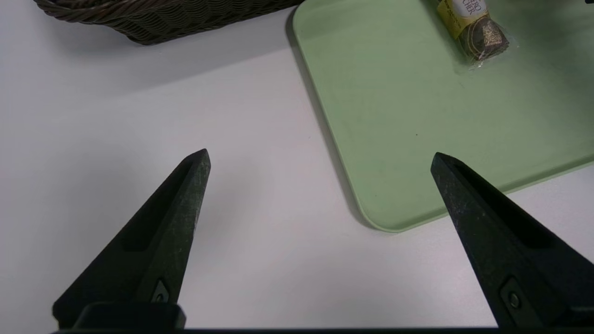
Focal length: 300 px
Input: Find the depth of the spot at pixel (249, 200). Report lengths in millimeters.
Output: Approx. 299mm
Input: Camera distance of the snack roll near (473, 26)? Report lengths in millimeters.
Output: Approx. 306mm
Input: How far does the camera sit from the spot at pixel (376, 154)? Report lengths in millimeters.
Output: Approx. 309mm
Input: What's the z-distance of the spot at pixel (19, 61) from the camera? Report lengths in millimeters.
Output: Approx. 321mm
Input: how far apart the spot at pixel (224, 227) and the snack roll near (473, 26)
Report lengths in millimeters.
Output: Approx. 326mm
